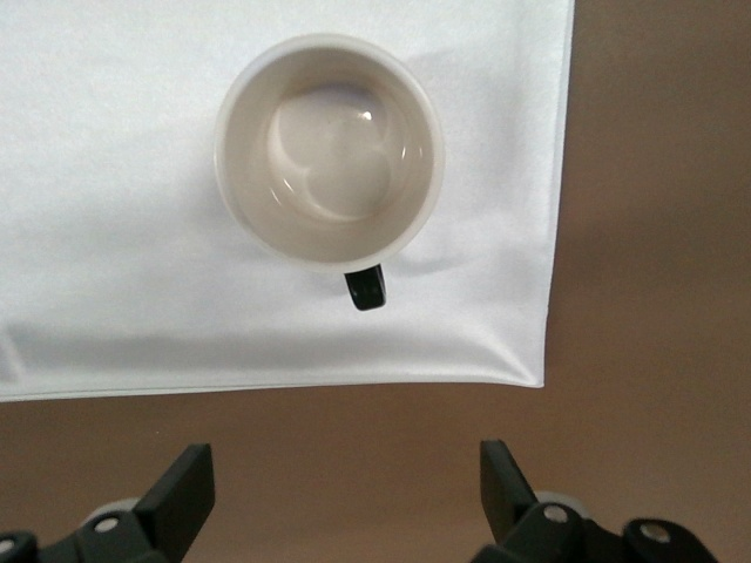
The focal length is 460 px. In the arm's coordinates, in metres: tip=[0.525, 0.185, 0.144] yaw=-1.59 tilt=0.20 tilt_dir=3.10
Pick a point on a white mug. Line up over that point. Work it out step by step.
White mug: pixel (329, 151)
Where the gripper would land: (359, 309)
Error right in the image ≈ -0.016 m
Error up in the image ≈ 0.098 m
Image right, in the arm's axes = (cos(yaw), sin(yaw)) = (cos(-1.59), sin(-1.59)) = (-0.019, -1.000)
Image up, in the arm's axes = (-sin(yaw), cos(yaw)) = (1.000, -0.019)
Move = error right × image right + error up × image up = -0.016 × (-0.019, -1.000) + 0.098 × (1.000, -0.019) = (0.098, 0.014) m
Goal = tip + move = (0.525, 0.185) + (0.098, 0.014) = (0.623, 0.199) m
Distance to move = √(0.098² + 0.014²) = 0.099 m
Lined up already (within 0.02 m)? 0.099 ≥ 0.02, so no
